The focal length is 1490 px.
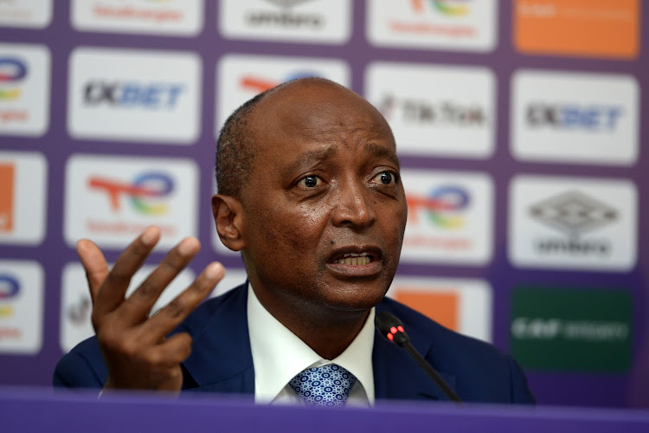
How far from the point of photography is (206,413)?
148cm

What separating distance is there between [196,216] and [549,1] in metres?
1.66

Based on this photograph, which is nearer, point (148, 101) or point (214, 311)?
point (214, 311)

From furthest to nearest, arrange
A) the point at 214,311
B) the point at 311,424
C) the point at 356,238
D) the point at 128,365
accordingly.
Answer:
1. the point at 214,311
2. the point at 356,238
3. the point at 128,365
4. the point at 311,424

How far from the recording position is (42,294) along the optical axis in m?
5.46

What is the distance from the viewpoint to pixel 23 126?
5.52 meters

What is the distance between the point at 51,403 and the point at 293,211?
5.22ft

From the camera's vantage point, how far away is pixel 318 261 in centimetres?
298

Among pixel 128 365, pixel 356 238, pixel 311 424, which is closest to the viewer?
pixel 311 424

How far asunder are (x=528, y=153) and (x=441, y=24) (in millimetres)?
608

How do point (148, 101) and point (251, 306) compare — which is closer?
point (251, 306)

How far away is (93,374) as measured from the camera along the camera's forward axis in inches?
120

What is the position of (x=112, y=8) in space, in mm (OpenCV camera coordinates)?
(-798, -782, 5582)

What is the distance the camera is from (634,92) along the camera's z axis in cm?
595

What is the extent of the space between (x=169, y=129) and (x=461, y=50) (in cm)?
119

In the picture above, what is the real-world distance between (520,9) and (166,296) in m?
1.80

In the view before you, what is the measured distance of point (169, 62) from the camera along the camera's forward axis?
5621 mm

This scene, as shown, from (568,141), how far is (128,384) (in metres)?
3.87

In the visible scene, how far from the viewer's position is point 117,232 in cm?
552

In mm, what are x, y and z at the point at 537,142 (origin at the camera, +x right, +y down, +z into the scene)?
(838, -291, 5840)

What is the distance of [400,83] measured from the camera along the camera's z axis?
5727 millimetres

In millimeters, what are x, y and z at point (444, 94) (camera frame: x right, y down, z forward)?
(464, -470, 5746)
